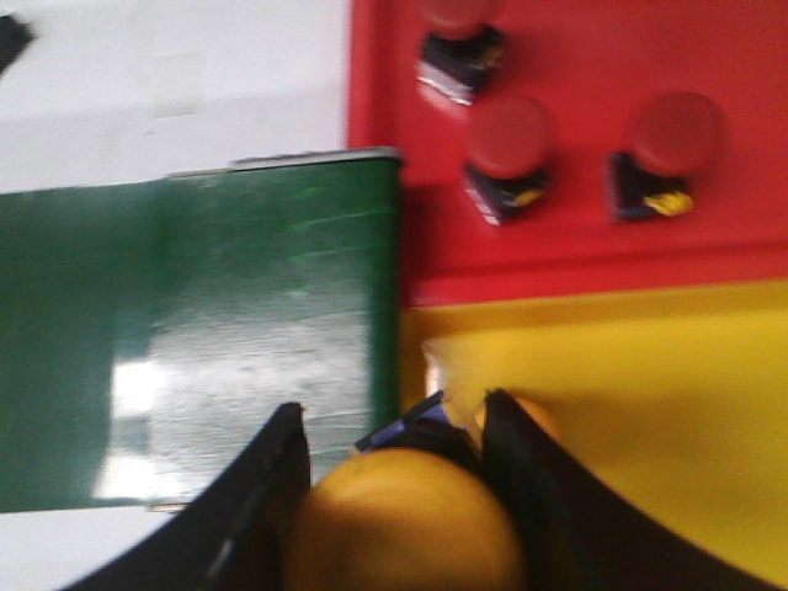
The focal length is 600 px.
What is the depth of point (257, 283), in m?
0.274
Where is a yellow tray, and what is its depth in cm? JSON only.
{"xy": [663, 382], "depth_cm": 30.8}
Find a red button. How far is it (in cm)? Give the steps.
Pixel: (680, 126)
Edge pixels: (677, 91), (677, 175)
Apparent size = 175 − 91 = 84 px
Physical size ≈ 3.4 cm
Distance from the camera = focal length × physical size / apparent size = 600 × 3.4 / 84 = 24.3 cm
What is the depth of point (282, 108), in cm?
36.4
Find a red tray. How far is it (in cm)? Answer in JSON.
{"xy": [592, 58], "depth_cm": 34.3}
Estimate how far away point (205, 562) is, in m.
0.066
